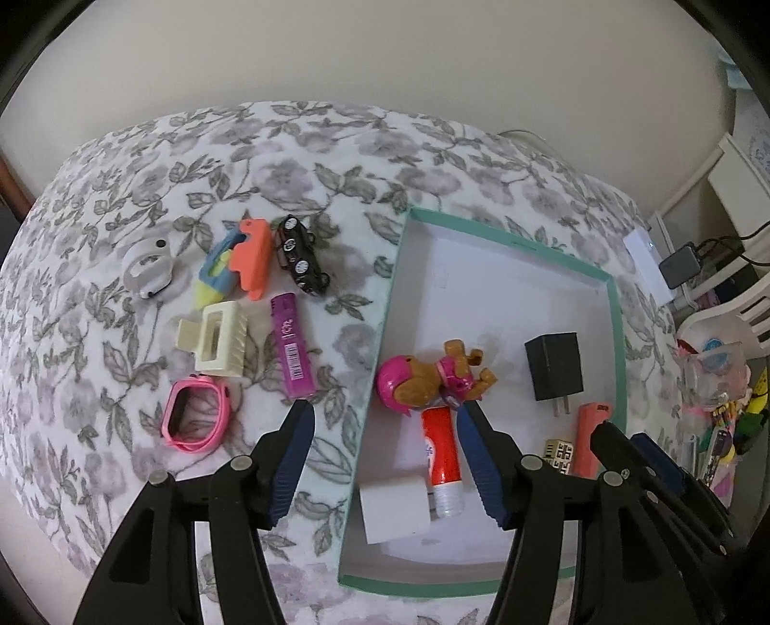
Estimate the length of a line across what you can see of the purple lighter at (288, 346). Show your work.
Actual size ≈ 2.2 cm
Edge pixels: (276, 350), (305, 343)
Apparent size = √((305 − 276)² + (350 − 343)²) = 30 px
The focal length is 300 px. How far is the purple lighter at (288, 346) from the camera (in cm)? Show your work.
Depth = focal length × actual size / apparent size = 300 × 2.2 / 30 = 22.0 cm
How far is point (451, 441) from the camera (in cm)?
18.0
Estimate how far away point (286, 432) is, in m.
0.090
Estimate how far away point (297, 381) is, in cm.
20.0
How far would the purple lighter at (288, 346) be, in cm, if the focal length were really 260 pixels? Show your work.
Depth = focal length × actual size / apparent size = 260 × 2.2 / 30 = 19.1 cm
